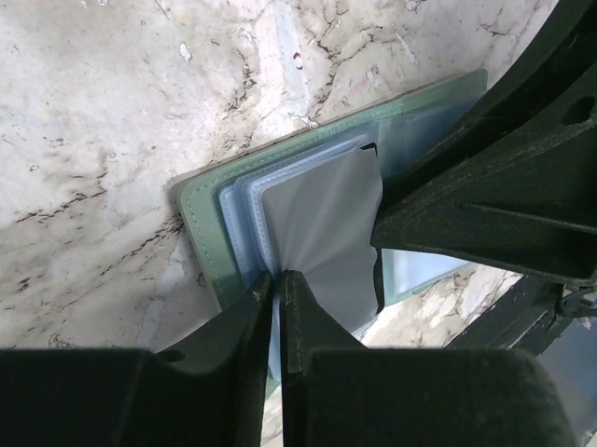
The scene depth at the point at (523, 168) is 13 centimeters.
Between the point at (552, 157) and the point at (340, 64), the one that lies farther from the camera is the point at (340, 64).
The scene depth at the point at (345, 29) is 15 centimeters.
